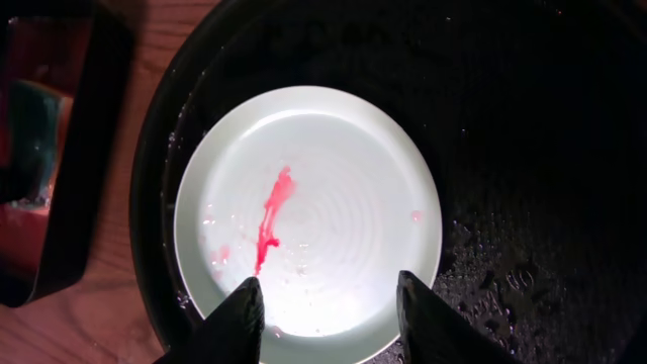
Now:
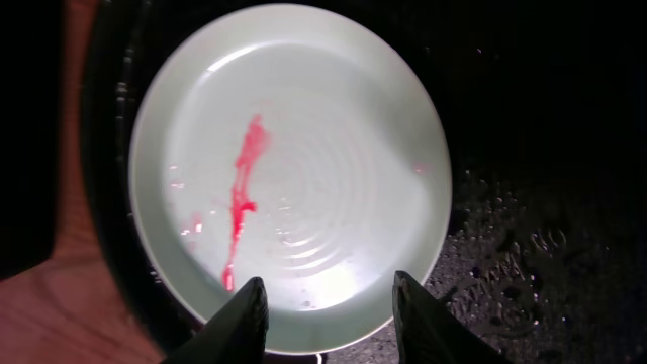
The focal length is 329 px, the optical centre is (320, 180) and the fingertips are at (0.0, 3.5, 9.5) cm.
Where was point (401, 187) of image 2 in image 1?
[401, 232]
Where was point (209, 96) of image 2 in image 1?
[248, 149]
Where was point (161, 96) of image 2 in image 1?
[208, 146]
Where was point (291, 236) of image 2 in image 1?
[307, 269]
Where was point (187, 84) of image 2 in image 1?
[231, 138]
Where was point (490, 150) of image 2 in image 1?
[473, 206]
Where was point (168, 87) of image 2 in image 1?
[215, 139]
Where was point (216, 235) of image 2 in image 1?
[242, 265]
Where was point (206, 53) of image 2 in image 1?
[250, 116]
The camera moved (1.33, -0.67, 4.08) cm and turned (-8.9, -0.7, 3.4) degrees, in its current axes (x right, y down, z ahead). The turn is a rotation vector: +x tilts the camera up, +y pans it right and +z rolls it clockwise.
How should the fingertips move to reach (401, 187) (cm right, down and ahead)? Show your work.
In image 1: (401, 232)
Lens distortion: small, but the point shifts too little to triangulate reliably
Depth ≈ 16.7 cm
Right of the camera = (x - centre x) · depth / focal length = (401 - 320) · 16.7 / 329 = 4.1 cm
Down from the camera = (y - centre y) · depth / focal length = (187 - 180) · 16.7 / 329 = 0.4 cm
From the fingertips = (right, down, depth) - fingertips = (4.1, 0.4, 16.7) - (0.0, 3.5, 9.5) = (4.1, -3.1, 7.2) cm
If I closed now, would that point be between the fingertips? no
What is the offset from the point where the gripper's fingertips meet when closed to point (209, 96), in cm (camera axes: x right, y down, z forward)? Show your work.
In image 1: (248, 149)
Lens distortion: small
Without the rotation = (248, 149) rotated by (8.9, 0.7, -3.4) degrees = (247, 101)
Parallax in x = 247 - 209 = 38 px
Pixels from centre = 247 - 320 = -73 px
Depth = (focal length · move right - pixels from centre · move ahead) / parallax = (329 · 1.33 - (-73) · 4.08) / 38 = (437.57 - (-297.84)) / 38 = 735.41 / 38 = 19.4 cm
Right of the camera = (x - centre x) · depth / focal length = (209 - 320) · 19.4 / 329 = -6.5 cm
Down from the camera = (y - centre y) · depth / focal length = (96 - 180) · 19.4 / 329 = -5.0 cm
From the fingertips = (right, down, depth) - fingertips = (-6.5, -5.0, 19.4) - (0.0, 3.5, 9.5) = (-6.5, -8.5, 9.9) cm
If I closed now, would that point be between the fingertips? no
